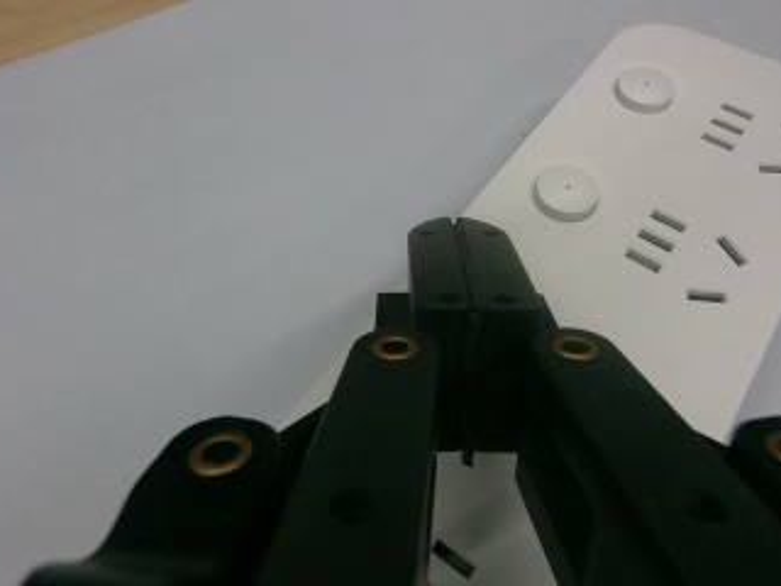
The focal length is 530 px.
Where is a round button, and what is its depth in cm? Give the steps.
Pixel: (645, 91)
Edge pixels: (616, 91), (674, 91)
Size in the image = 674 − 616 = 58 px
Physical size ≈ 1.5 cm
Depth = focal length × physical size / size in the image = 530 × 1.5 / 58 = 13.7 cm
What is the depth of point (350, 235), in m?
0.158
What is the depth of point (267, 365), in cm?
13.9
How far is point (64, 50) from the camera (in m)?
0.203
